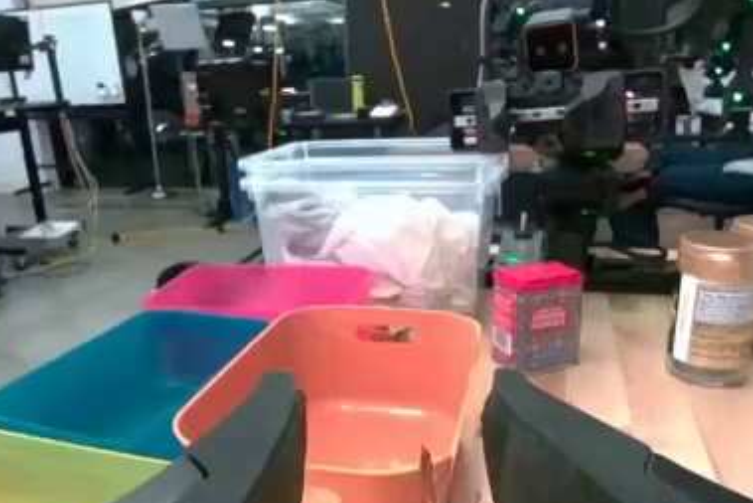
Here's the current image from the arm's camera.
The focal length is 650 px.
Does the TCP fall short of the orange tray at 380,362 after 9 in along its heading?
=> Yes
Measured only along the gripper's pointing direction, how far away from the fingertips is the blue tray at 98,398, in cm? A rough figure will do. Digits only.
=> 31
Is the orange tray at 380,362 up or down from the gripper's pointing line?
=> down
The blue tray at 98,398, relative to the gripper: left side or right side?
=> left
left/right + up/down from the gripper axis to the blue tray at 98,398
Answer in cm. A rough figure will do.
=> left 18, down 18
